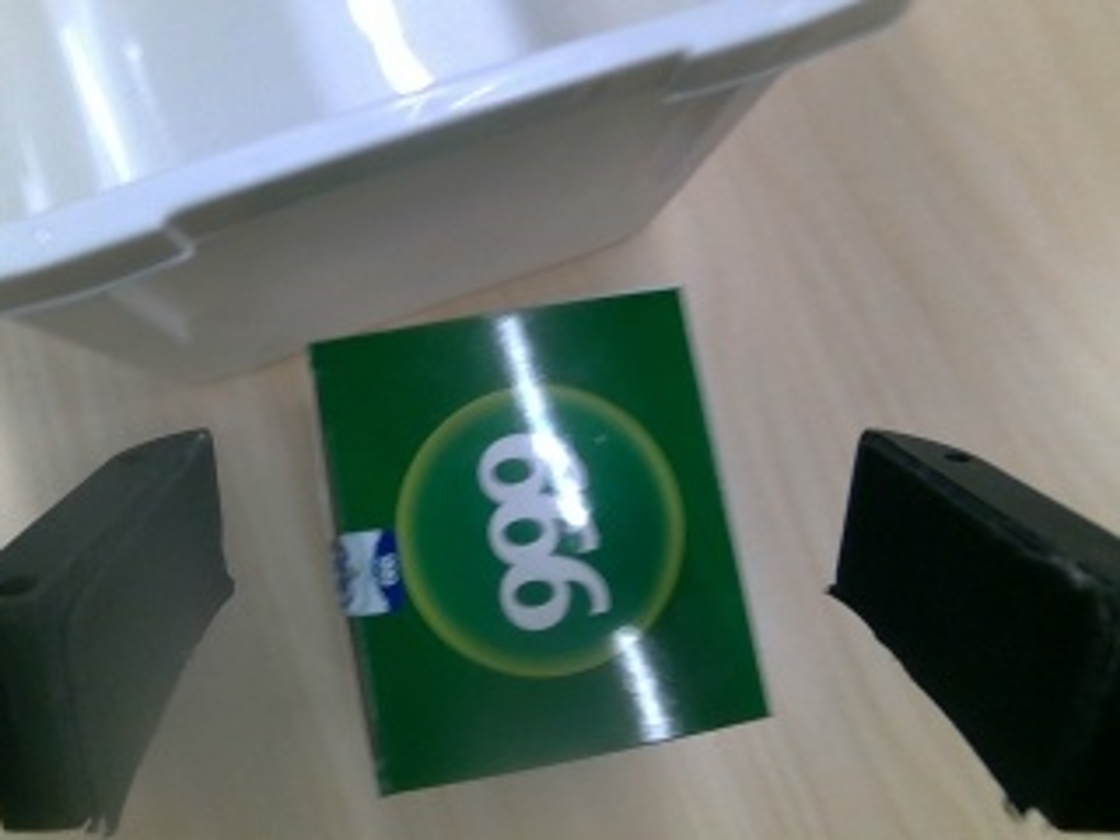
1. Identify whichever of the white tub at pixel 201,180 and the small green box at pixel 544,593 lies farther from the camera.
small green box
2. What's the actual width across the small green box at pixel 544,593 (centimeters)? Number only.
7.3
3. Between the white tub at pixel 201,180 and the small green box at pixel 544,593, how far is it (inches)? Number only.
3.6
